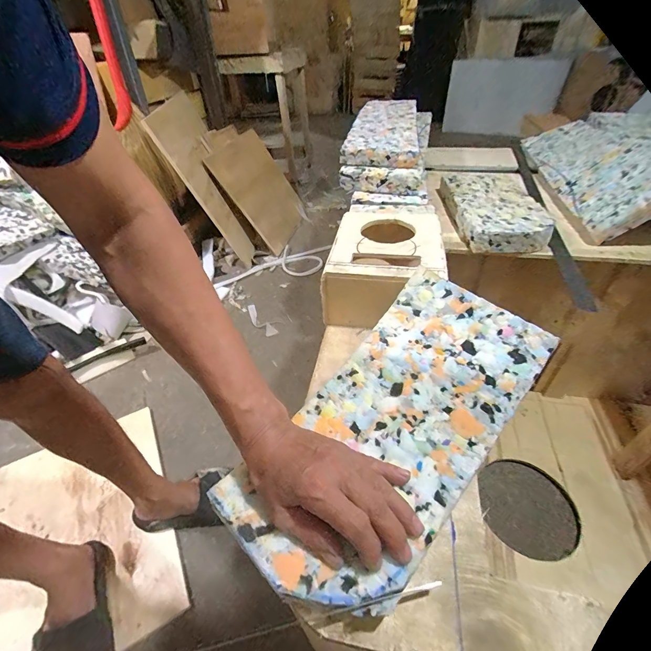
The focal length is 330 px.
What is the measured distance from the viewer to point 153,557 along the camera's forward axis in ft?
2.230

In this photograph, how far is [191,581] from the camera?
0.651 m

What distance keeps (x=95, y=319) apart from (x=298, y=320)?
71.2cm

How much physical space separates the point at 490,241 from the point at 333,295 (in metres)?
0.379

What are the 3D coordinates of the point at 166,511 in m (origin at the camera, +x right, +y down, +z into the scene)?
(-0.331, 0.385, 0.686)

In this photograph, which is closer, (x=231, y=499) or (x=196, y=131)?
(x=231, y=499)

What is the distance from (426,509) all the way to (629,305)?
30.02 inches

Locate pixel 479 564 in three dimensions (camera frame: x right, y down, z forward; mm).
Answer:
(130, 202, 280)

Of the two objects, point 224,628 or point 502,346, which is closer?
point 502,346

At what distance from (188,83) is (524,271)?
5.252ft

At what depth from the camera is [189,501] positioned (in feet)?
2.283

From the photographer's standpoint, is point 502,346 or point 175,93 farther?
point 175,93

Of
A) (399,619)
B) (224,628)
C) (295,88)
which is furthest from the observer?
(295,88)

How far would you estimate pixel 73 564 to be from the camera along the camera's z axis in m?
0.582

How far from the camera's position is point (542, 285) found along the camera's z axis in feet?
2.254

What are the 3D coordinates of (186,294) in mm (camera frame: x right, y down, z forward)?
(-117, -26, 278)

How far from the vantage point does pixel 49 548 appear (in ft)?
1.877

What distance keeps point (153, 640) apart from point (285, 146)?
2264 mm

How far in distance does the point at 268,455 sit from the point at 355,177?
64.1 cm

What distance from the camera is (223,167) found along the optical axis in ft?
5.462

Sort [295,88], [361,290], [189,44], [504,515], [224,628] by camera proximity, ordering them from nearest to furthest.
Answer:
1. [361,290]
2. [224,628]
3. [504,515]
4. [189,44]
5. [295,88]

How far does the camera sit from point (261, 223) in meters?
1.679

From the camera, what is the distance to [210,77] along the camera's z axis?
5.100ft
